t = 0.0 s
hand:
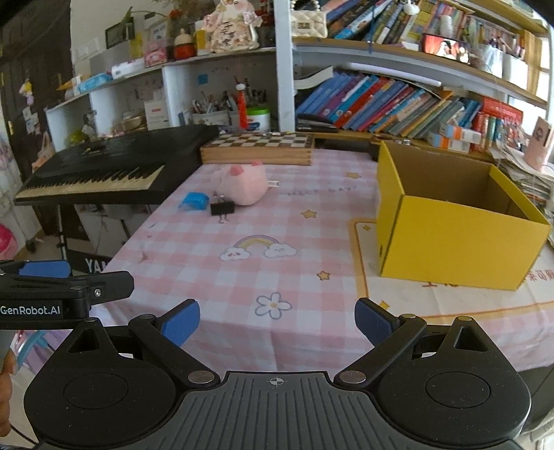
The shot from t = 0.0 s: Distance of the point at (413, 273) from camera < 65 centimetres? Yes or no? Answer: Yes
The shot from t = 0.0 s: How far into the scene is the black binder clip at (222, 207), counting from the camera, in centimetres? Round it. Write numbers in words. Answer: Forty-four centimetres
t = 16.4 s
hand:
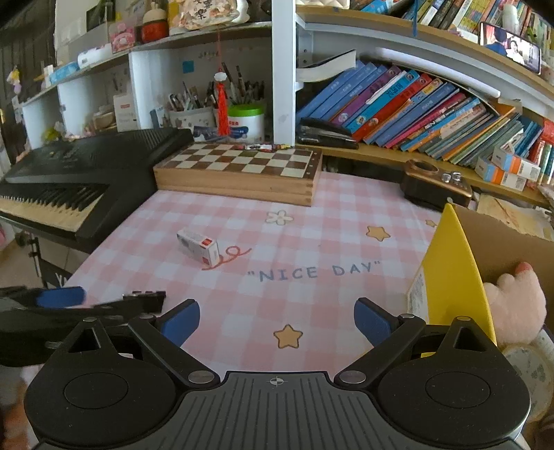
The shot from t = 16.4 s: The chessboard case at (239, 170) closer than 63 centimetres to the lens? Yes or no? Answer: Yes
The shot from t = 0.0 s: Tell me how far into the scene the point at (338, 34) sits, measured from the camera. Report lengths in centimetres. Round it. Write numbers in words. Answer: Fifty-five centimetres
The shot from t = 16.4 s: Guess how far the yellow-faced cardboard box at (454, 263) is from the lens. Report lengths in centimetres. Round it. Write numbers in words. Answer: Fifteen centimetres
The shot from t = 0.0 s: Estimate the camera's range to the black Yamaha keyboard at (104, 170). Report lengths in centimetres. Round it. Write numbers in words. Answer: Sixty-five centimetres
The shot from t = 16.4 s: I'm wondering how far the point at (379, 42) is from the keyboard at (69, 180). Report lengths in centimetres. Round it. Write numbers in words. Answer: Eighty centimetres
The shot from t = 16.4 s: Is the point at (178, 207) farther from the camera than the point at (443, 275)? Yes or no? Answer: Yes
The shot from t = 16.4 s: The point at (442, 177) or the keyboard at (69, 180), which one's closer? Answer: The point at (442, 177)
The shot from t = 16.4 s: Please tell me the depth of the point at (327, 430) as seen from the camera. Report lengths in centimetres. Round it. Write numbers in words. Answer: Four centimetres
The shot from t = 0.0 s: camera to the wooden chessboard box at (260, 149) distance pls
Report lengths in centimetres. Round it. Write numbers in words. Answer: Sixty centimetres
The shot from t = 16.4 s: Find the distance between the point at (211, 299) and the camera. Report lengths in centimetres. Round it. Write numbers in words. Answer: Twenty-five centimetres
